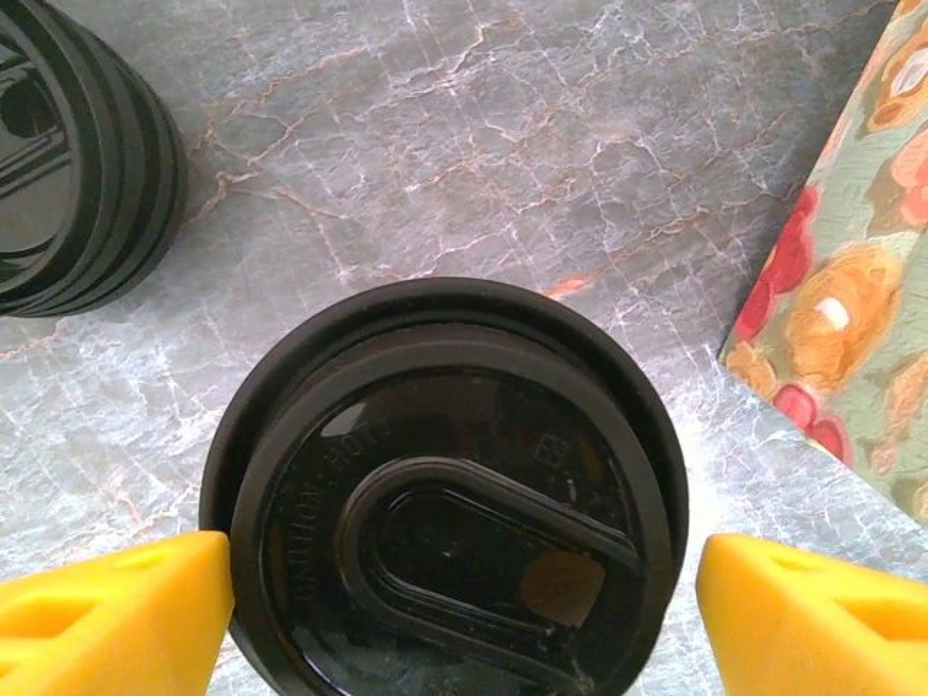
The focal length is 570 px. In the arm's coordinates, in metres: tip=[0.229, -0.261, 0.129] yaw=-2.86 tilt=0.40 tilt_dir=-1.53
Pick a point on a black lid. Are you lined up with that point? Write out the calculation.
Black lid: at (450, 528)
Spot straight below the gripper: (462, 552)
Error right in the image ≈ -0.002 m
Error up in the image ≈ 0.005 m
Image right, in the arm's axes = (cos(yaw), sin(yaw)) = (cos(-2.86), sin(-2.86)) = (-0.961, -0.278)
Image up, in the arm's axes = (-sin(yaw), cos(yaw)) = (0.278, -0.961)
Move = error right × image right + error up × image up = -0.002 × (-0.961, -0.278) + 0.005 × (0.278, -0.961) = (0.003, -0.004) m
Goal = tip + move = (0.229, -0.261) + (0.003, -0.004) = (0.232, -0.265) m
Distance to move = √(0.003² + (-0.004)²) = 0.005 m
Lined up (within 0.02 m)? 0.005 < 0.02, so yes
